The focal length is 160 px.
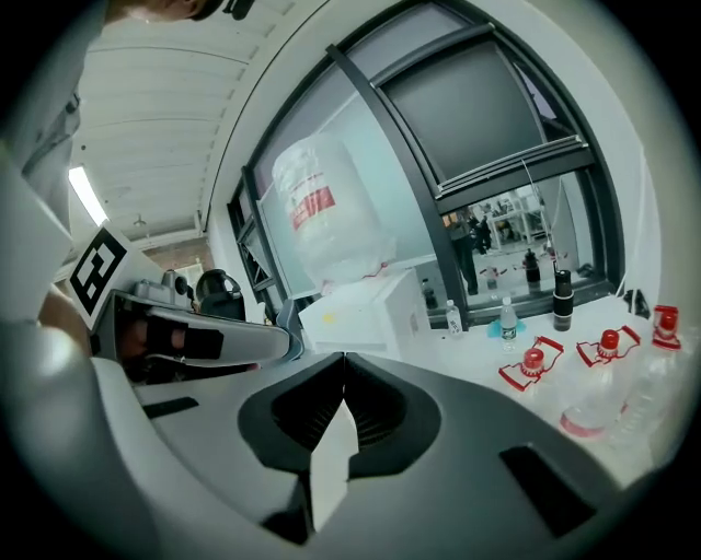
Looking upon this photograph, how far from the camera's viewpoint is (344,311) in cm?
37.5

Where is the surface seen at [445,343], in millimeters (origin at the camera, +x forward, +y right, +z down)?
(738, 491, 352)

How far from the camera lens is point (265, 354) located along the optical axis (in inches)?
4.35

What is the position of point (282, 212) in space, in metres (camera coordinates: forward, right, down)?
(1.553, -0.675, -0.632)

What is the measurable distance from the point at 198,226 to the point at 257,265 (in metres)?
1.66

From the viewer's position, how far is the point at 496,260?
0.70 m

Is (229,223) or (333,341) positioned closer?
(333,341)

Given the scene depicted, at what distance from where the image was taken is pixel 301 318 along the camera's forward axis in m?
0.49

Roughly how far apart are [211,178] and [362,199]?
2.61 m

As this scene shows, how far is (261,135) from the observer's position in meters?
1.36

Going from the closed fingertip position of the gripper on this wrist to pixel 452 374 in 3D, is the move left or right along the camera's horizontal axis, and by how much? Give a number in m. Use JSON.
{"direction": "right", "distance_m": 0.444}

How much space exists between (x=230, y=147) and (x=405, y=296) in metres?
2.26

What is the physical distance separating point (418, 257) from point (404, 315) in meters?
0.63

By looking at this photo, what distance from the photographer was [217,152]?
54.71 inches

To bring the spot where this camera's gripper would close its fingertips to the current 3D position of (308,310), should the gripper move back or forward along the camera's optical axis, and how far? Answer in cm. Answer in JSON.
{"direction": "forward", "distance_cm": 36.2}

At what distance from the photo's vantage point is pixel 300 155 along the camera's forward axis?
1.261 feet

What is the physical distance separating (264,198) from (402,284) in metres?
1.92

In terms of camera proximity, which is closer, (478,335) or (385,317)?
(385,317)

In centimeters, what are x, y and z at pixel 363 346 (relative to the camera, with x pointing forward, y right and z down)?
(37.6, 3.4, 17.0)

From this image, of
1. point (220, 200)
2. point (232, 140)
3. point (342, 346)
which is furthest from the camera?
point (220, 200)

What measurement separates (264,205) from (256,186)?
13.38 inches

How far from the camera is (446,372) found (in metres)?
0.59

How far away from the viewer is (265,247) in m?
1.81

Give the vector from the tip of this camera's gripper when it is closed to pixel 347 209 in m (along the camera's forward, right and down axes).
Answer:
(0.291, 0.004, -0.217)

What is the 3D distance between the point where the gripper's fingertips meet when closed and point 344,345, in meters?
0.33

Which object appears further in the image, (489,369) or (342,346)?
(489,369)

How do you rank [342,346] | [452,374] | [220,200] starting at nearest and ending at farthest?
1. [342,346]
2. [452,374]
3. [220,200]
